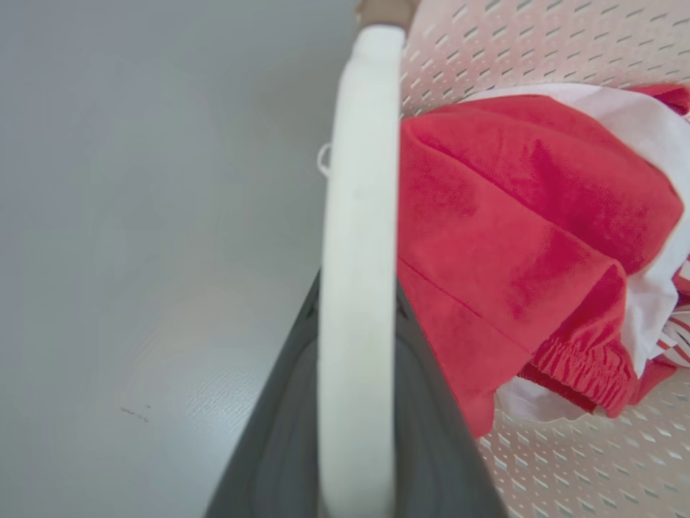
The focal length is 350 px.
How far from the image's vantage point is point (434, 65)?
148 mm

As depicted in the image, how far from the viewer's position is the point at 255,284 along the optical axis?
19.6cm

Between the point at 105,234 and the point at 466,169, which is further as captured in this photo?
the point at 105,234

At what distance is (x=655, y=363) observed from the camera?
0.21 metres

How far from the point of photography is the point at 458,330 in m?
0.12

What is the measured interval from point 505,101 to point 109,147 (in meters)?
0.20

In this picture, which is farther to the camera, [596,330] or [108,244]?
[108,244]

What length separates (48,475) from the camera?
0.19 metres

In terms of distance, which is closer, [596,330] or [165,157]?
[596,330]

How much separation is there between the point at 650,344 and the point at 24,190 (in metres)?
0.34

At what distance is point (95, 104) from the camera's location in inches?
6.76

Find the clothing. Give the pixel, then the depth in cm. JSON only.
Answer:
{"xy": [517, 238], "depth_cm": 13.0}

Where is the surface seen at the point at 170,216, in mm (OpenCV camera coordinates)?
(-93, -23, 184)

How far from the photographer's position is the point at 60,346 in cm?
18.2

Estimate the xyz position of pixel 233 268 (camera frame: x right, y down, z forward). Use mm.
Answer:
(-61, 5, 193)

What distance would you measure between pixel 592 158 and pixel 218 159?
0.571ft

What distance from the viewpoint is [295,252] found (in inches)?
7.77

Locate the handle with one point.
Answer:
[359,216]

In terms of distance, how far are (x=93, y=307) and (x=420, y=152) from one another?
0.18 metres
